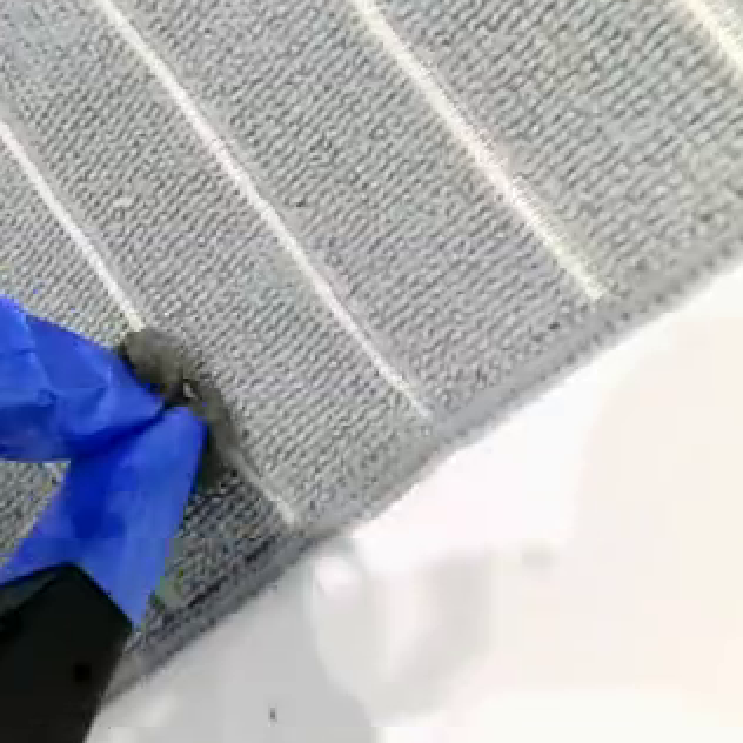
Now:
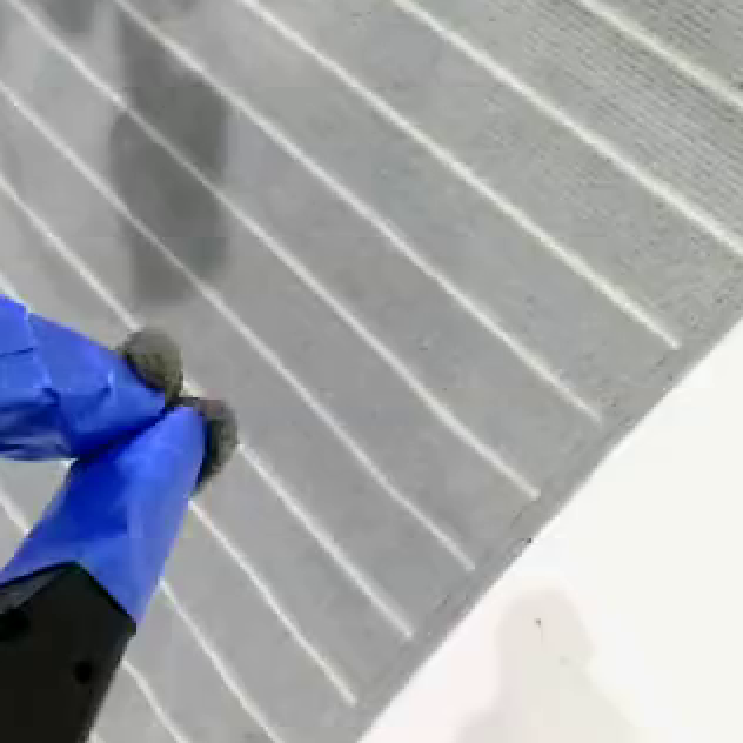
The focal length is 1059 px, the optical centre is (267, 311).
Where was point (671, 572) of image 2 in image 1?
[521, 582]
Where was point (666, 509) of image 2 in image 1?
[533, 477]
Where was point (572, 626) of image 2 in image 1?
[346, 629]
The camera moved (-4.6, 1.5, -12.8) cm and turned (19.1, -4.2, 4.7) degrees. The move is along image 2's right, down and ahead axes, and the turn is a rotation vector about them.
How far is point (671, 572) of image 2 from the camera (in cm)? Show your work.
Match in image 1: (521, 582)
Lens distortion: small
Without the rotation = (521, 582) rotated by (-19.1, 4.2, -4.7) degrees = (695, 992)
Shift in y = 992 - 572 = 420 px
Pixels from centre = 992 - 311 = 681 px
Depth = (focal length × move down - pixels from centre × move ahead) / shift = (1059 × 1.5 - 681 × (-12.8)) / 420 = (1588.5 - (-8716.8)) / 420 = 10305.3 / 420 = 24.5 cm
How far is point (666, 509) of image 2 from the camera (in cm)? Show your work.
Match in image 1: (533, 477)
Lens distortion: small
Without the rotation = (533, 477) rotated by (-19.1, 4.2, -4.7) degrees = (685, 853)
Shift in y = 853 - 509 = 344 px
Pixels from centre = 853 - 311 = 542 px
Depth = (focal length × move down - pixels from centre × move ahead) / shift = (1059 × 1.5 - 542 × (-12.8)) / 344 = (1588.5 - (-6937.6)) / 344 = 8526.1 / 344 = 24.8 cm
